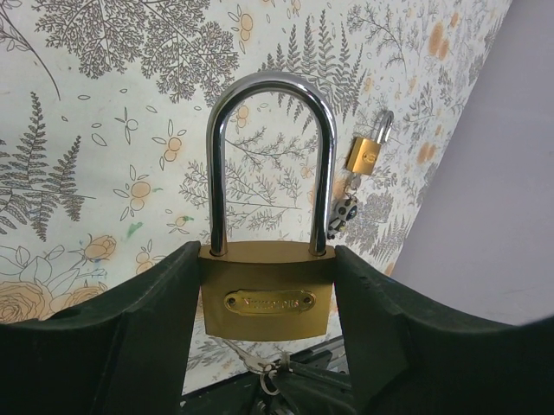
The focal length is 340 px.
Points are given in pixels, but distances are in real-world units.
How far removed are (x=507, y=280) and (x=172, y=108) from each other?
643 millimetres

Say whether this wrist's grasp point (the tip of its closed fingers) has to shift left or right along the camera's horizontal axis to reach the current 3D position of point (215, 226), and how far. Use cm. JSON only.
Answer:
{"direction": "left", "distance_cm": 2.0}

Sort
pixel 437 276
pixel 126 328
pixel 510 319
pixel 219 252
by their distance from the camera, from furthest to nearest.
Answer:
pixel 437 276 → pixel 510 319 → pixel 219 252 → pixel 126 328

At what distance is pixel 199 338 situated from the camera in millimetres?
316

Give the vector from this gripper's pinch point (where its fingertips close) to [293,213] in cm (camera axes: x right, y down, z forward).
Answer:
(2.5, -1.5, 20.3)

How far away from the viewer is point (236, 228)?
297 millimetres

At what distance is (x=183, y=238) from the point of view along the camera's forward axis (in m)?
0.258

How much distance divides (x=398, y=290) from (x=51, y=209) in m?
0.180

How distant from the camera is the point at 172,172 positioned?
22.9cm

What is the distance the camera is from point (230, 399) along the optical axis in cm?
40.6

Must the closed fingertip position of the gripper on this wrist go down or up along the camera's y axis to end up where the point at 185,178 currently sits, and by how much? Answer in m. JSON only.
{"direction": "up", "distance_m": 0.041}

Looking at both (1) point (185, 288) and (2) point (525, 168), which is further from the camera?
(2) point (525, 168)

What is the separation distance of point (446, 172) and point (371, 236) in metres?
0.259

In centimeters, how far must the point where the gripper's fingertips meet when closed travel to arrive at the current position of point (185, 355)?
5.4

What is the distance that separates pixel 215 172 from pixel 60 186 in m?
0.107

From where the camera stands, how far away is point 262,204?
12.22 inches

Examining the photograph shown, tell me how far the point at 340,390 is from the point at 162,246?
0.152 m

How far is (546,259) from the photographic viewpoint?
0.567 metres

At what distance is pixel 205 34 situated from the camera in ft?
0.687

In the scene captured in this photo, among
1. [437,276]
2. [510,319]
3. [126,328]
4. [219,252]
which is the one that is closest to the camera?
[126,328]

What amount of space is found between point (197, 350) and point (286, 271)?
22.8cm

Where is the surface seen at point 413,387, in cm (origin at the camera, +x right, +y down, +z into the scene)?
(2.7, 3.3, 6.3)

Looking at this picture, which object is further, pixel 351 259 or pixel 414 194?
pixel 414 194

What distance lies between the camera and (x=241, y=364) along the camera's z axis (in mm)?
390

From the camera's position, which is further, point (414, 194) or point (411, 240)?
point (411, 240)

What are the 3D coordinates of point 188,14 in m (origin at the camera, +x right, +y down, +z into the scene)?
(-0.048, -0.115, 0.197)

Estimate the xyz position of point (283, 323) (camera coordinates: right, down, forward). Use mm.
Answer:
(6, 50, 149)
